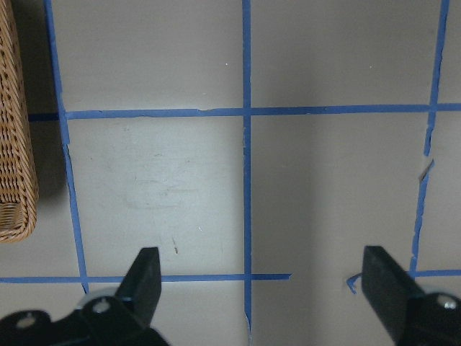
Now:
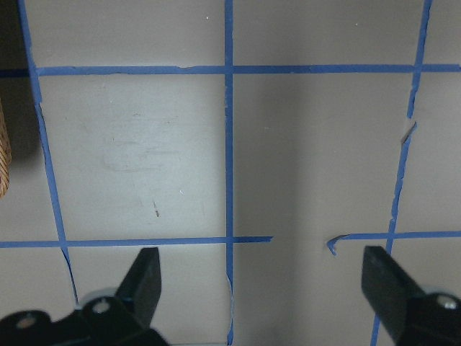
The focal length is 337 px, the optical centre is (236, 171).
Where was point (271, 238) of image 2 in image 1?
[289, 275]
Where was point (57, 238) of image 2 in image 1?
[78, 274]
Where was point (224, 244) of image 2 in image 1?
[242, 281]
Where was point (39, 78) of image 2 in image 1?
[68, 121]
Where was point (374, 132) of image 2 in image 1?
[391, 170]
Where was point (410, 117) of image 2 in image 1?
[427, 155]
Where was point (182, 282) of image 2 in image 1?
[200, 319]
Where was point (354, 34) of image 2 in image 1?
[368, 76]
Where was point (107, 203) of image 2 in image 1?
[128, 240]
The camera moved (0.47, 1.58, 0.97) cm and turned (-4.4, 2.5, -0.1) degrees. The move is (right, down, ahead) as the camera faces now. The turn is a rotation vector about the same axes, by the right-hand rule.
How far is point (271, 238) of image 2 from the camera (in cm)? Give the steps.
Same point in image 1: (289, 275)
Lens distortion: small
Corrected for the turn = (289, 275) rotated by (4.4, -2.5, 0.1) degrees = (273, 247)
Disparity in y = 247 − 238 = 9 px, too small to triangulate
Estimated depth ≈ 49.4 cm
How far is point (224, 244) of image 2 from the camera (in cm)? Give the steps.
Same point in image 1: (242, 281)
Lens distortion: small
Corrected for the turn = (242, 281) rotated by (4.4, -2.5, 0.1) degrees = (227, 253)
Disparity in y = 253 − 244 = 9 px, too small to triangulate
Estimated depth ≈ 49.4 cm
